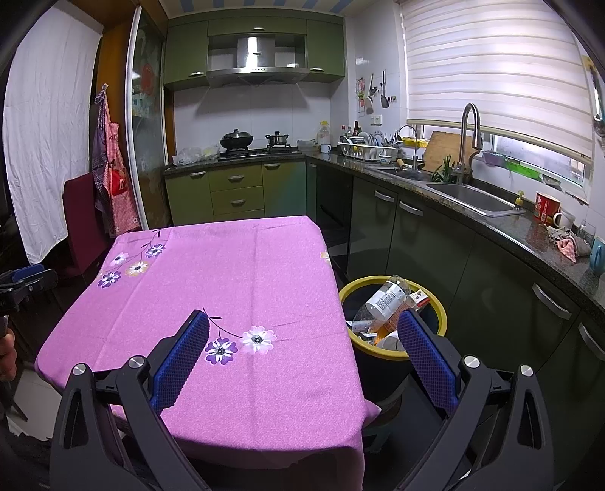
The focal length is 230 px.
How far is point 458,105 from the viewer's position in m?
0.954

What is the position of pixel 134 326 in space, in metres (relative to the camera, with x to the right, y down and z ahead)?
(-0.285, 0.133, 0.309)

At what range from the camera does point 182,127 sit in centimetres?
195.2

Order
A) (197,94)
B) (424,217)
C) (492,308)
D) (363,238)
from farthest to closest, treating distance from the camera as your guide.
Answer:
(197,94)
(363,238)
(424,217)
(492,308)

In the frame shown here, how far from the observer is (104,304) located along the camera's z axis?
34.5 centimetres

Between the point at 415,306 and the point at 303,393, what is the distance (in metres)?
0.303

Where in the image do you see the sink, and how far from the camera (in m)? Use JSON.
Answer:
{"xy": [473, 198], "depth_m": 0.734}

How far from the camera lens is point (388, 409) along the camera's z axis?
489mm

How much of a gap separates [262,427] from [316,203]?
1.801 meters

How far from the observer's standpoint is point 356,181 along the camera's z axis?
1.209m

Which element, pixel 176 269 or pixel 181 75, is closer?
pixel 176 269

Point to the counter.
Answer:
(529, 233)

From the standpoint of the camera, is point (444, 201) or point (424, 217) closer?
point (444, 201)

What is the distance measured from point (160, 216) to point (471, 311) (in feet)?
6.687

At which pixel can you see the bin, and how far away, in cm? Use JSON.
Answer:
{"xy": [439, 313], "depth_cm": 40.0}

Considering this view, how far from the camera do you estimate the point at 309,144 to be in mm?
2373

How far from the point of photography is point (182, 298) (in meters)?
0.385

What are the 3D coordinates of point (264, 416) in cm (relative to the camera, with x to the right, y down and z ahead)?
(-4.0, 18.4, 20.7)

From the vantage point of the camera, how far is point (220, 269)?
0.474m

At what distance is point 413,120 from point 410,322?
1770 mm

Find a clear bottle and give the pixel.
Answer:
(386, 298)
